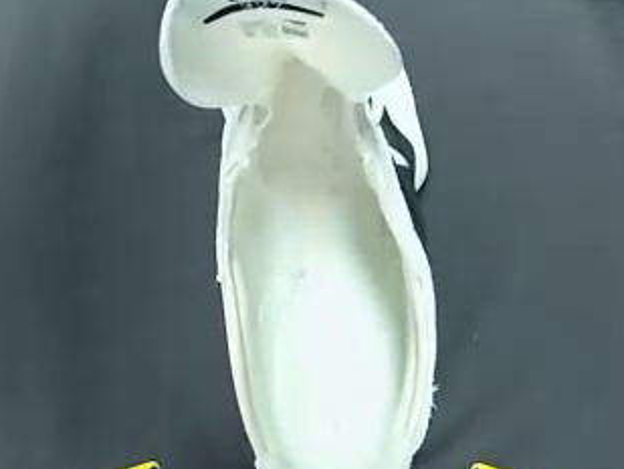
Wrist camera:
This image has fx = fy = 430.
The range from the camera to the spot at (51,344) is 0.240 m.
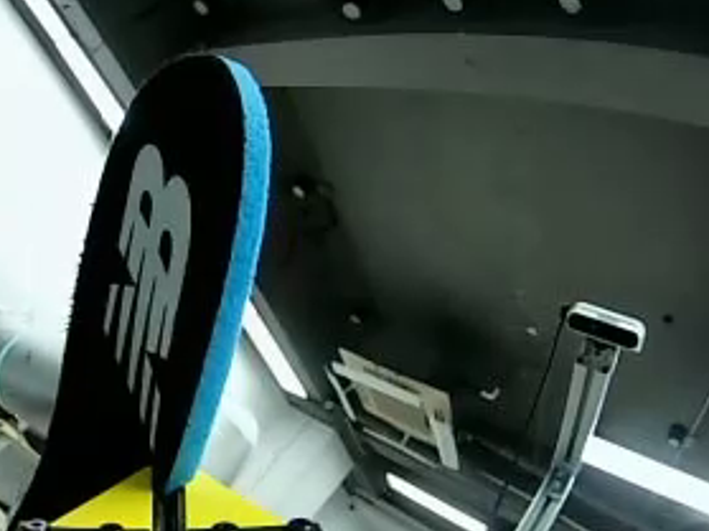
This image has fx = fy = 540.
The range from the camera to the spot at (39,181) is 2.809 m.
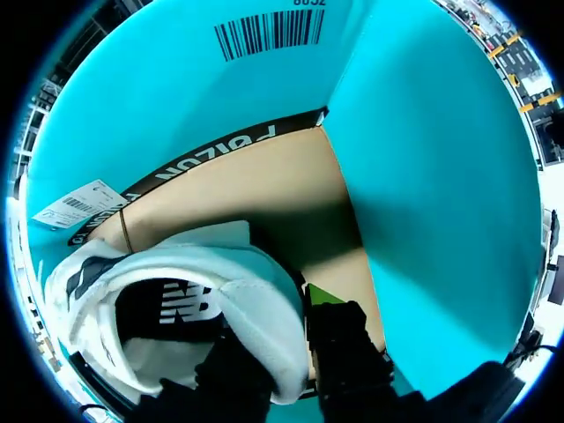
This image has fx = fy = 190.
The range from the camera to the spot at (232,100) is 0.084 m.
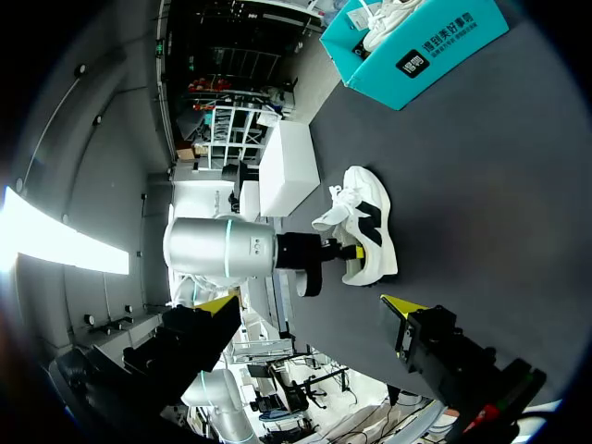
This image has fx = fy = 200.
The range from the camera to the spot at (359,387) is 1.528 m.
